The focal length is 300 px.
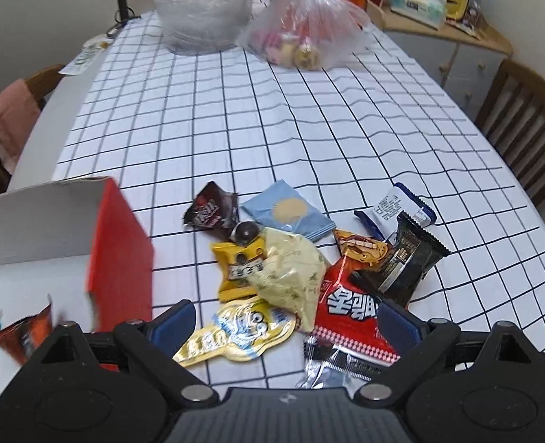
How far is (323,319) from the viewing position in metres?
0.241

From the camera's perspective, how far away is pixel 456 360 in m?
0.077

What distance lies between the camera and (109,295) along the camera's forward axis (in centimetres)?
17.7

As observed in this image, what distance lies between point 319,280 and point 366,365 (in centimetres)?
8.0

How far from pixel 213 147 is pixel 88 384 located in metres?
0.348

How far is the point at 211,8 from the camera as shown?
1.500 feet

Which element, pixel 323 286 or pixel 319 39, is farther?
pixel 319 39

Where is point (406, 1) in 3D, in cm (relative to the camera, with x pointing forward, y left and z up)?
(65.5, -38.3, 65.2)

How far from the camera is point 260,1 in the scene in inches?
26.54

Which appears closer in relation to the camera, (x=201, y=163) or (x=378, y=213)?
(x=378, y=213)

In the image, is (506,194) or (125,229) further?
(506,194)

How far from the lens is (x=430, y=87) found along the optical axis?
490 mm

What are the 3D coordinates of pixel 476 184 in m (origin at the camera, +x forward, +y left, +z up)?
(0.352, -0.281, 0.054)

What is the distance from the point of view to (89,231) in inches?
9.92

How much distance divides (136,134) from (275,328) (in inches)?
12.85

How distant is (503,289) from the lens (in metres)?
0.264

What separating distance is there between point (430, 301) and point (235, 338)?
0.187 metres

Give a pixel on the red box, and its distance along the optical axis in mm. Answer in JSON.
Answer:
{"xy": [116, 252], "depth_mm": 199}
